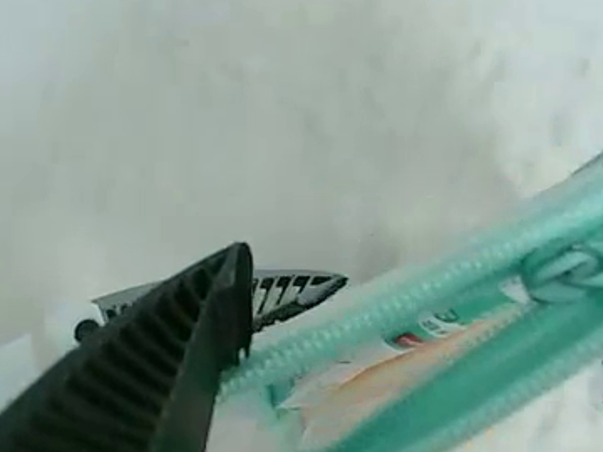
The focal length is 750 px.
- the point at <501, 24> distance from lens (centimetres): 32
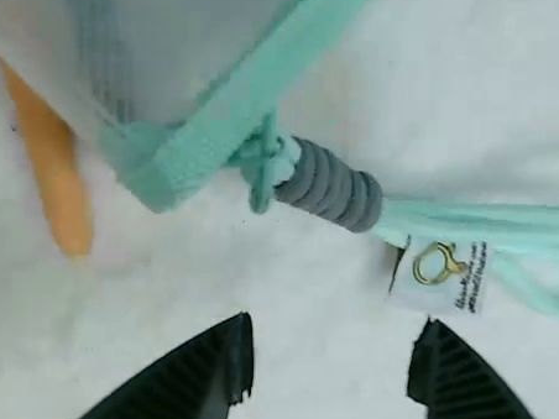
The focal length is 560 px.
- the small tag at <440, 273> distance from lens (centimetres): 17
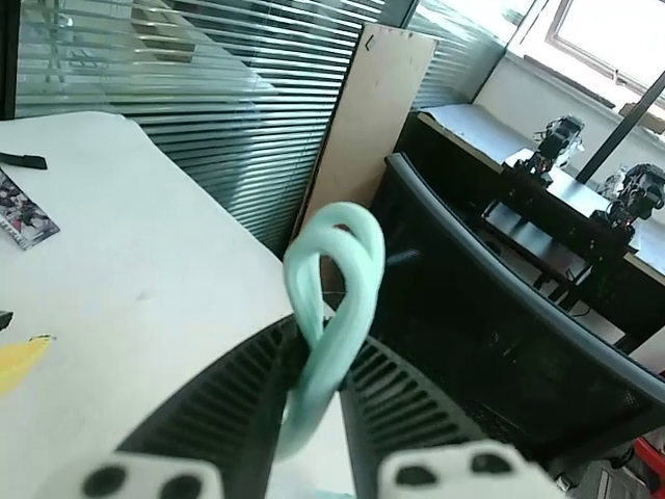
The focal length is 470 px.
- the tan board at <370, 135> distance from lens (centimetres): 131
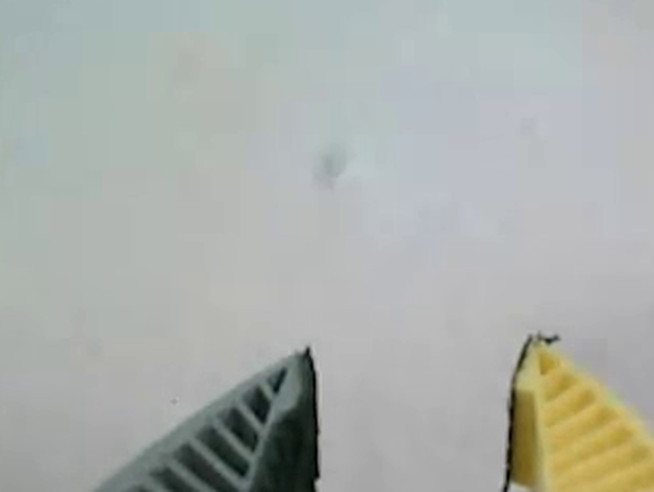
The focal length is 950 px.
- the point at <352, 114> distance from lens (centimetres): 37
